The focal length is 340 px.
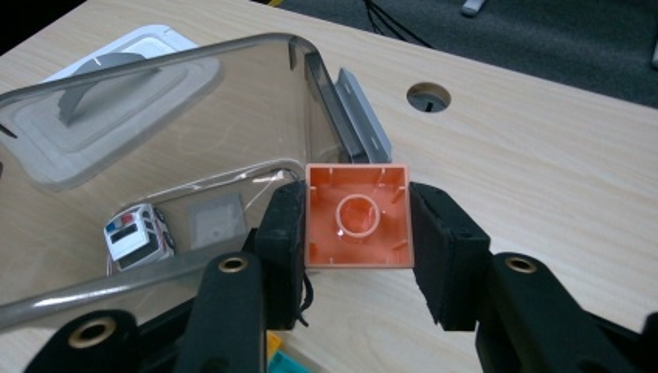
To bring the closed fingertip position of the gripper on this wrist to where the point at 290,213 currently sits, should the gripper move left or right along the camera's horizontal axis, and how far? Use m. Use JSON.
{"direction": "left", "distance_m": 0.018}

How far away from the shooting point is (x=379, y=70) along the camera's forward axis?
41.0cm

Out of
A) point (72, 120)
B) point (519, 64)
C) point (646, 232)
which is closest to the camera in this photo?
point (72, 120)

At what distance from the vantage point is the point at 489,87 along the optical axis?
0.39 meters

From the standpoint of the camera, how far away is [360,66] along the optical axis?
16.38 inches

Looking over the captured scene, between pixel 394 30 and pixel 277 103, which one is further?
pixel 394 30

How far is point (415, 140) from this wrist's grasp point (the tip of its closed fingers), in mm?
259

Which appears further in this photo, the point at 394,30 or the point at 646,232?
the point at 394,30

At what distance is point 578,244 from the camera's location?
0.29 m

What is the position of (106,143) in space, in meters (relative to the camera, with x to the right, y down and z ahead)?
(-0.181, -0.036, 0.274)

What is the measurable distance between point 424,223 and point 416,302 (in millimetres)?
205

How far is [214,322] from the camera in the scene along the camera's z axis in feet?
0.18

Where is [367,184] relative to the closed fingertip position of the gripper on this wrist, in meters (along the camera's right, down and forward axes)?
(0.002, -0.009, -0.017)

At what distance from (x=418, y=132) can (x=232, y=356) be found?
0.34 m

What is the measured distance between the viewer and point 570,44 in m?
1.36

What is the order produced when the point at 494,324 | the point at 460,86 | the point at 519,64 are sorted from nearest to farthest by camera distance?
the point at 494,324 < the point at 460,86 < the point at 519,64

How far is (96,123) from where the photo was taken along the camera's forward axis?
25.6cm

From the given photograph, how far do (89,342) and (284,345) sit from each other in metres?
0.22

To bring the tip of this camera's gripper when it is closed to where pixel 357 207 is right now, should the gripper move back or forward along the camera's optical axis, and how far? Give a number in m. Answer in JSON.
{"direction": "back", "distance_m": 0.021}

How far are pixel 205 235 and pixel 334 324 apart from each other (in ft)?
0.45

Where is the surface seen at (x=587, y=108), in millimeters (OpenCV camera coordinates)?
(285, -87, 366)

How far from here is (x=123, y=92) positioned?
0.24 meters

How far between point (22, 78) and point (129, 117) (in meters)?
0.31

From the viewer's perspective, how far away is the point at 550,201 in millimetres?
308

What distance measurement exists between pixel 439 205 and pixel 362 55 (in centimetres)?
38.3

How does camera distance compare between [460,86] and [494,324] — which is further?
[460,86]

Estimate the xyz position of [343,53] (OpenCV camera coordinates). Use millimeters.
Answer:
(21, -171, 431)
